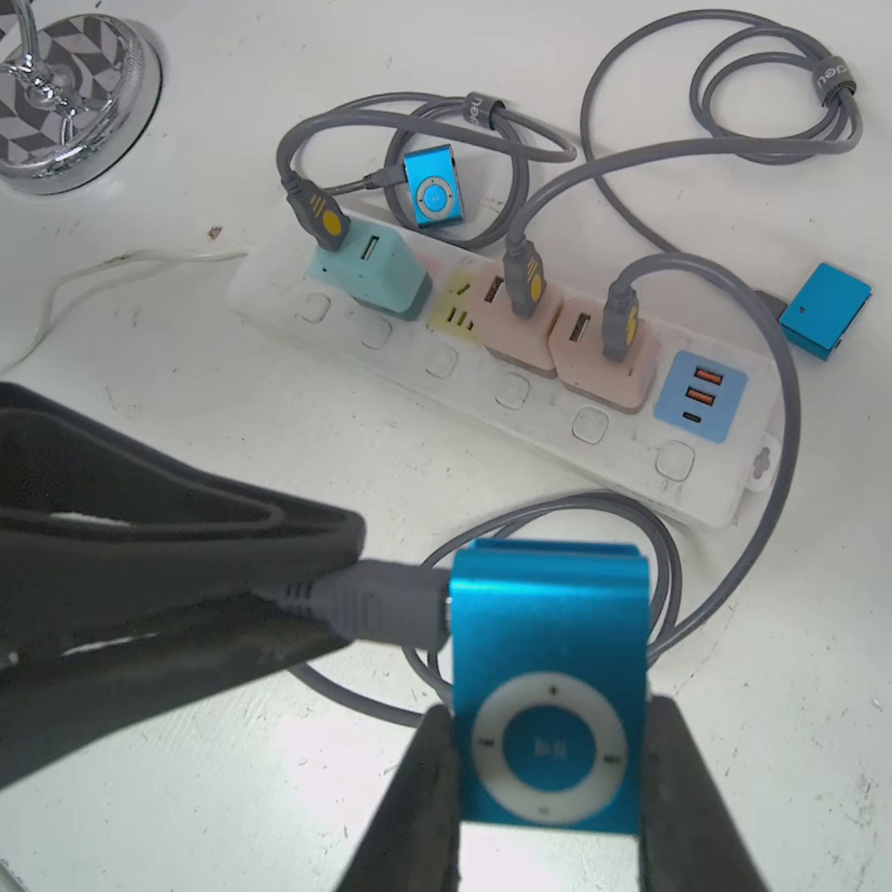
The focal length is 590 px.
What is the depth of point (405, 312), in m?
0.31
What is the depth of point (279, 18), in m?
0.47
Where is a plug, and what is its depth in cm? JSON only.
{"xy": [391, 601], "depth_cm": 9.3}
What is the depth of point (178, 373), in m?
0.37
